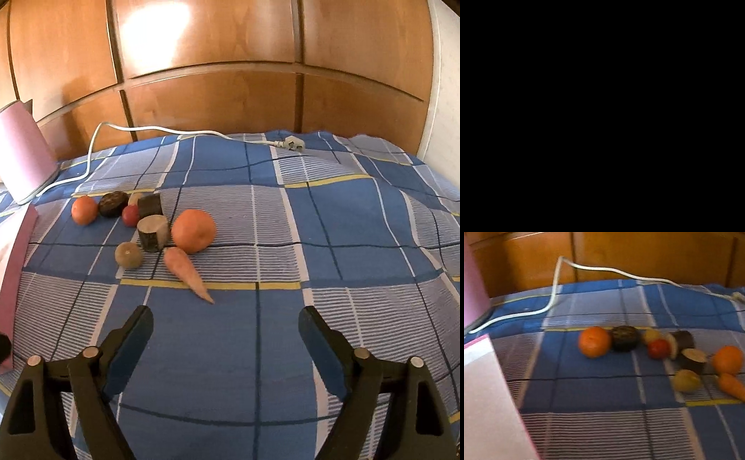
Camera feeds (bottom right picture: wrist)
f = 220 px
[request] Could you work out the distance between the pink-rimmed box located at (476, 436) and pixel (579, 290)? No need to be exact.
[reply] ~358 mm
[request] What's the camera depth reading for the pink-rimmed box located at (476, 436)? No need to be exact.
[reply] ~184 mm
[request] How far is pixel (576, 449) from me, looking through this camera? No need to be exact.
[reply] ~172 mm
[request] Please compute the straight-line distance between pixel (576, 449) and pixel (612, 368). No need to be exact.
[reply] ~113 mm
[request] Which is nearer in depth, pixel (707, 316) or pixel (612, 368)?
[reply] Pixel (612, 368)
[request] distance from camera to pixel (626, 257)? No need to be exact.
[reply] ~495 mm
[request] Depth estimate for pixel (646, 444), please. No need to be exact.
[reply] ~174 mm
